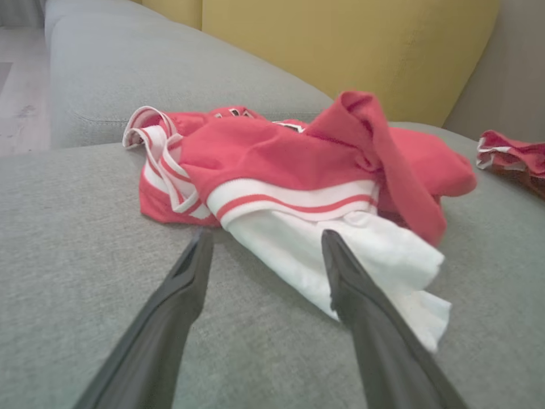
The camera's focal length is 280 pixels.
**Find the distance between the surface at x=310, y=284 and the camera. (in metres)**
Maybe 0.126 m.

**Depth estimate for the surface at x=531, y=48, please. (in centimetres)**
Close to 63.1 cm.

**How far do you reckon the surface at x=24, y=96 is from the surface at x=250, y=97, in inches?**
They're about 49.4 in apart.

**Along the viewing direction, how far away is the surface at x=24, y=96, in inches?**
Estimated at 45.6 in.

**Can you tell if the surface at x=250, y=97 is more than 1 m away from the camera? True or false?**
false

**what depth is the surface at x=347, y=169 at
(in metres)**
Roughly 0.137 m.

